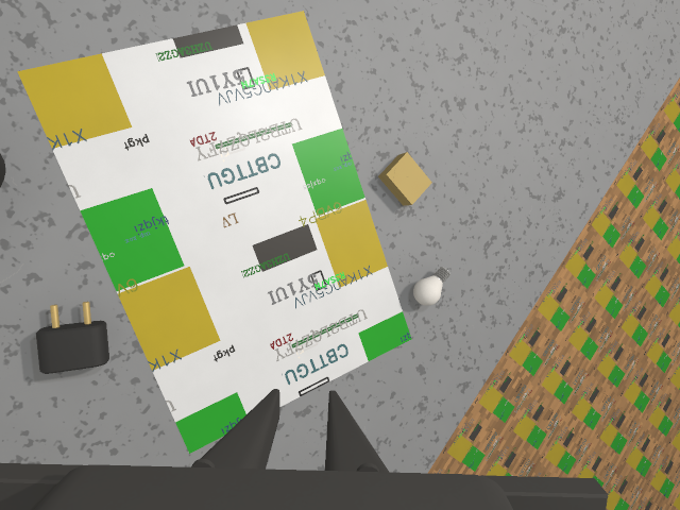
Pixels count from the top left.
distance camera to the block at column 405, row 179: 0.384 m
viewer distance to the plug at column 72, row 343: 0.295 m
the bulb at column 430, row 287 z distance from camera: 0.391 m
distance between the bulb at column 430, row 287 and the block at column 405, row 179: 0.097 m
the point at column 330, row 124 depth from viewpoint: 0.374 m
